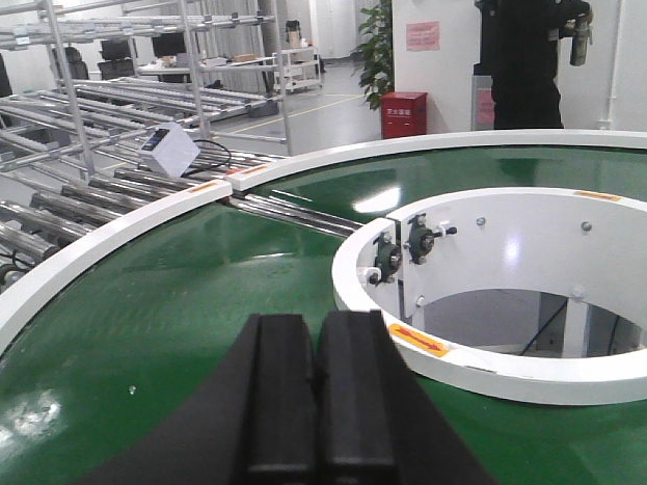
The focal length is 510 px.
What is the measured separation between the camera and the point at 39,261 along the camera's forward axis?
3.540 ft

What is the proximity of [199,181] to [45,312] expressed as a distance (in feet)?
2.495

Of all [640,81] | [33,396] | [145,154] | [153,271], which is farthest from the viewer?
[640,81]

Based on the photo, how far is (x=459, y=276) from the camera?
42.71 inches

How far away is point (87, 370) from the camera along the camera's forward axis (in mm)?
692

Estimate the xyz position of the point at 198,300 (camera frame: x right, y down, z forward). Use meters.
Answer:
(-0.202, 0.094, 0.831)

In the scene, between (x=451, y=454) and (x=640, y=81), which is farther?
(x=640, y=81)

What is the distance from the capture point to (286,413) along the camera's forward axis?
0.302ft

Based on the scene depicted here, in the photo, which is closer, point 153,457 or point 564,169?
point 153,457

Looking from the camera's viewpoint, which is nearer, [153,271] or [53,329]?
[53,329]

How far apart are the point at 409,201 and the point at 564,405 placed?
65.0cm

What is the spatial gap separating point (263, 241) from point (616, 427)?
0.668 meters

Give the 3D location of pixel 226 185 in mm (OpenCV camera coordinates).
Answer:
(-242, -143, 1270)

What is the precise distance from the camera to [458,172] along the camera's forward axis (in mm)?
1299

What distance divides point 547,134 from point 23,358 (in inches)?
54.10

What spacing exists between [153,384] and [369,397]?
62.4 centimetres

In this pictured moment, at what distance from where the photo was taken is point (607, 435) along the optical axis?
0.521m

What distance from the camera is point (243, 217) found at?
114.3cm

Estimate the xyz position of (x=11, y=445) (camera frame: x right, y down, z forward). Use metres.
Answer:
(-0.350, 0.228, 0.580)

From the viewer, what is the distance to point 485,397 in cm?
58.0

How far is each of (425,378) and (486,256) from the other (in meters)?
0.524

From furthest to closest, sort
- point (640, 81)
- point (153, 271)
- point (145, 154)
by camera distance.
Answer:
point (640, 81)
point (145, 154)
point (153, 271)

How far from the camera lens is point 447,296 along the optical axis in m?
1.116
